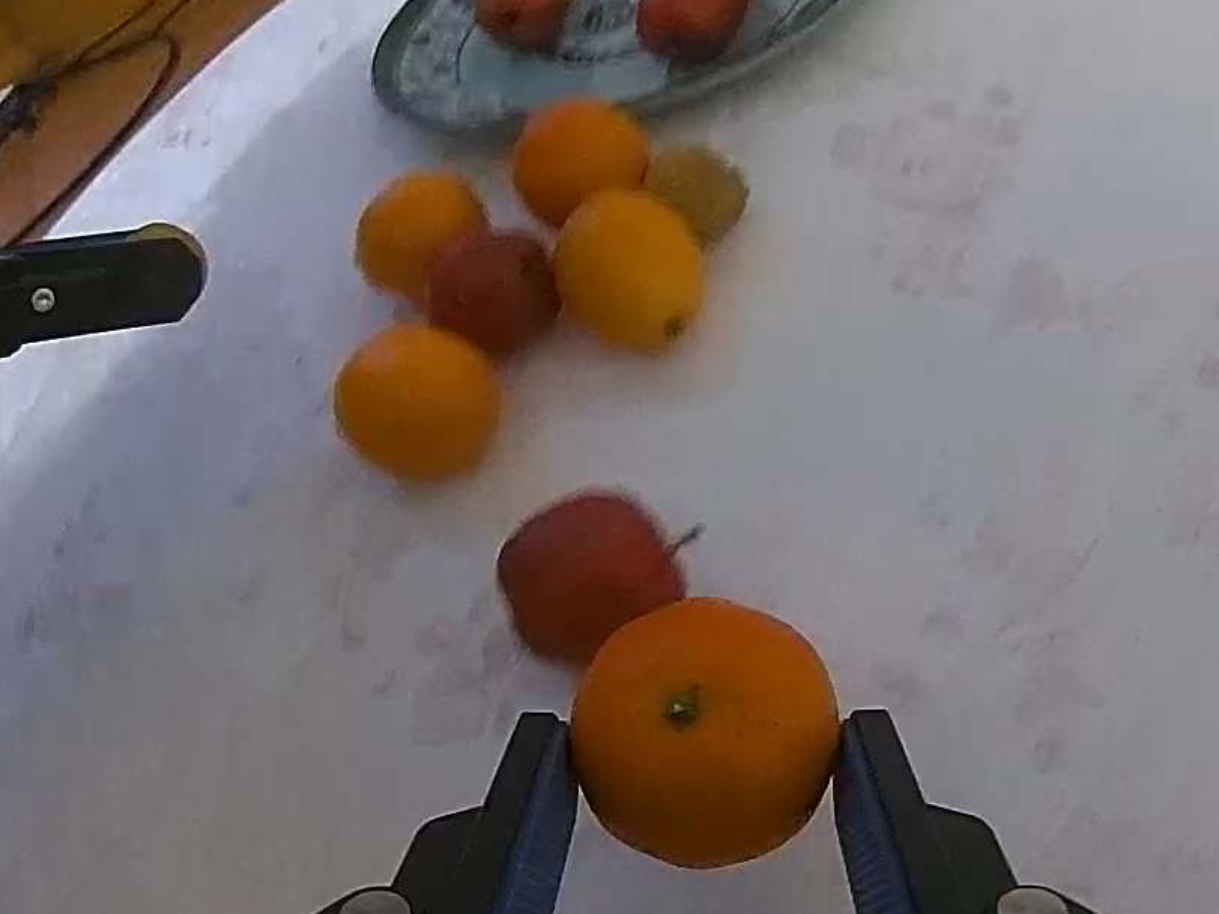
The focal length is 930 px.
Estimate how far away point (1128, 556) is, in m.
0.157
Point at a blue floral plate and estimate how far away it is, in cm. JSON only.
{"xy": [445, 69], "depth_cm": 29.1}
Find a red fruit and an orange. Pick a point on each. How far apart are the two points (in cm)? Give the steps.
Red fruit: pixel (586, 565), depth ≈ 15.3 cm
Orange: pixel (704, 735), depth ≈ 10.9 cm
Offset across the image ≈ 2.6 cm
Depth offset = 15.3 − 10.9 = 4.4 cm
Total distance = √(offset across the image² + depth offset²) = √(2.6² + 4.4²) = 5.1 cm
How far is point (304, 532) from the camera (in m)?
0.208
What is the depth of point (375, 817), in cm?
16.8
